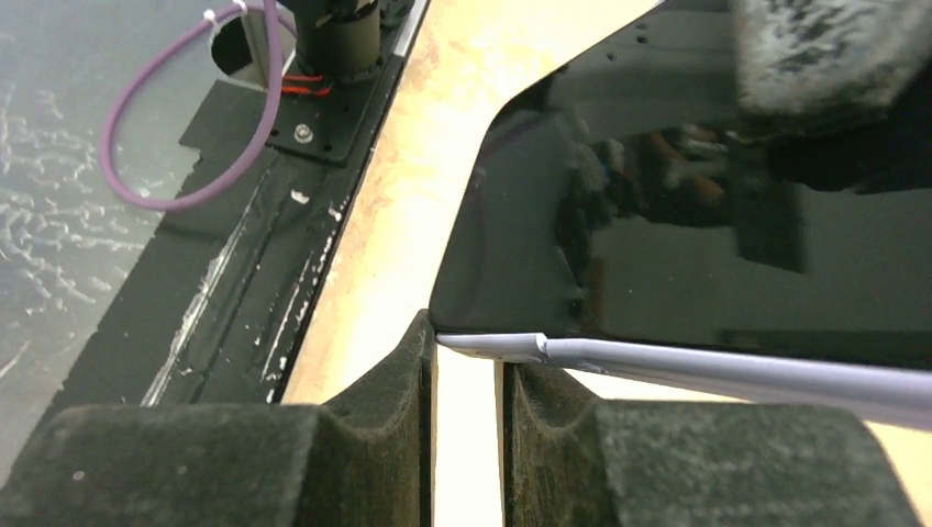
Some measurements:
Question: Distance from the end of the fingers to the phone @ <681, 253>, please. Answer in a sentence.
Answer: The gap between the jaw tips and the phone @ <681, 253> is about 9.2cm.

